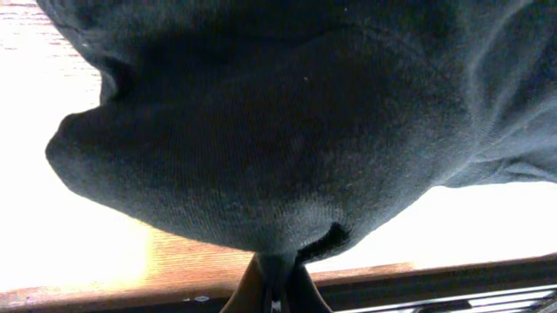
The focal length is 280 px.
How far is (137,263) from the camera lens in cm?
16.3

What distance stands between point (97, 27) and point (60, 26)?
0.011 metres

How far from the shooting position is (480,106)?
0.353 feet

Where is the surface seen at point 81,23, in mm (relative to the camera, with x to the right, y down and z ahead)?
(-53, -36, 75)

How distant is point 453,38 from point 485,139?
0.057 m

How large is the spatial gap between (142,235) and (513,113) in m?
0.179

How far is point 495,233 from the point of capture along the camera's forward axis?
0.632 ft

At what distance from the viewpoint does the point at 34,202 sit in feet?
0.400

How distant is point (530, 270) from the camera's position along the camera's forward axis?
23.1 centimetres

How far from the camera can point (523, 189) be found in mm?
161

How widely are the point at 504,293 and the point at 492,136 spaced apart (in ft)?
0.609

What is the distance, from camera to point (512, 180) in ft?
0.505

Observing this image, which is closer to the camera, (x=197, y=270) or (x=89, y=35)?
(x=89, y=35)

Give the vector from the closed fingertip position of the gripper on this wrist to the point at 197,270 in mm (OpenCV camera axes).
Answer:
(-51, 38, 82)

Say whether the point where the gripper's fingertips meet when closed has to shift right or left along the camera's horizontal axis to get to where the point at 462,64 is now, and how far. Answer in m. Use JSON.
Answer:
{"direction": "right", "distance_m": 0.060}

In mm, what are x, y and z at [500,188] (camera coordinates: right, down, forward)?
(125, 18, 158)

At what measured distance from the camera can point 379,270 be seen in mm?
208

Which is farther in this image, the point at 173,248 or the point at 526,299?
the point at 526,299

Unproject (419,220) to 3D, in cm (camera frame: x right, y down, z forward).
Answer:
(8.5, 3.8, 17.0)

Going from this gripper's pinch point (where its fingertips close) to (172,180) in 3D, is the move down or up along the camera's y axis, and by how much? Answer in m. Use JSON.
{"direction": "up", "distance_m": 0.028}

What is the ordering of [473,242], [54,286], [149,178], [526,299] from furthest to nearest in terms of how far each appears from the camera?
[526,299], [473,242], [54,286], [149,178]

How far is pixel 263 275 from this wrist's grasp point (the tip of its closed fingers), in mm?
26

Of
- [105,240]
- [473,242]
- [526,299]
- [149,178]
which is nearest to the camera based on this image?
[149,178]

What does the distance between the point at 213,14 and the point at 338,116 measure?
4.4 cm

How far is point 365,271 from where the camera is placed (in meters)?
0.206

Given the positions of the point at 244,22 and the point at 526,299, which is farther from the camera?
the point at 526,299

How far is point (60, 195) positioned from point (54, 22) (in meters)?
0.077
